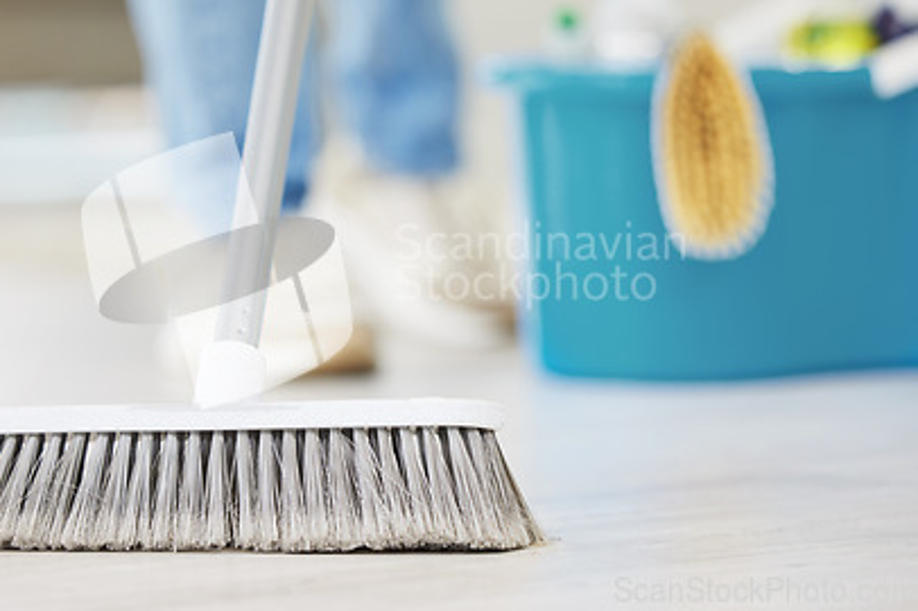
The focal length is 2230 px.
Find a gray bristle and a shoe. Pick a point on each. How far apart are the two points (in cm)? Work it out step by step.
Gray bristle: at (234, 492), depth ≈ 107.3 cm
Shoe: at (410, 256), depth ≈ 165.4 cm
Difference in the image plane ≈ 14.8 cm
Depth difference = 165.4 − 107.3 = 58.1 cm
Total distance = √(difference in the image plane² + depth difference²) = √(14.8² + 58.1²) = 60.0 cm
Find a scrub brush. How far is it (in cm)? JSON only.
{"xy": [711, 155], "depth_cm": 135.1}
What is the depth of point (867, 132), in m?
1.40
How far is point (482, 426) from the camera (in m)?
1.05
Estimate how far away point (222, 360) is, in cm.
107.6
